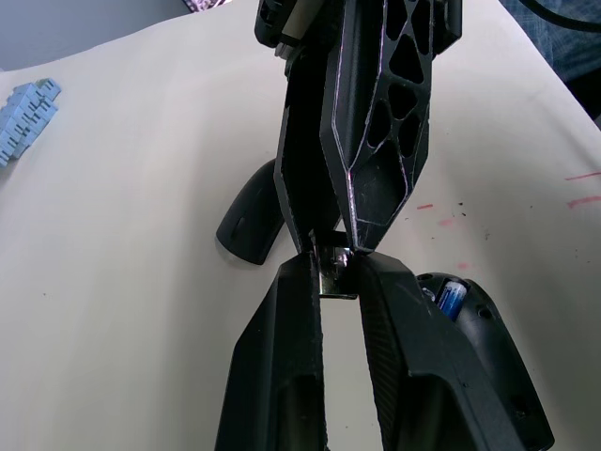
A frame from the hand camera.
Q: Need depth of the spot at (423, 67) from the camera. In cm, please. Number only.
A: 9.5
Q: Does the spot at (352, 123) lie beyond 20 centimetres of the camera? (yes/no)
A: no
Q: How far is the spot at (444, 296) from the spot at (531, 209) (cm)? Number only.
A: 9.5
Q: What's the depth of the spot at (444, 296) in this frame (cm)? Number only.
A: 21.2
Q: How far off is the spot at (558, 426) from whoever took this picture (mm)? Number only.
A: 179
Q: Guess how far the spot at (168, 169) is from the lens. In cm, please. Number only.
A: 38.5
